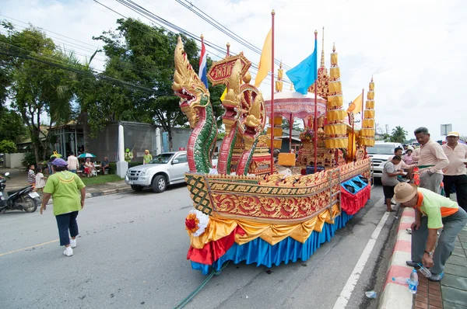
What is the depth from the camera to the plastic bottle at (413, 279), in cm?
222.7
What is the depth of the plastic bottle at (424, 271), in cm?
246.3
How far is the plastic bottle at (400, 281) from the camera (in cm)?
242.0
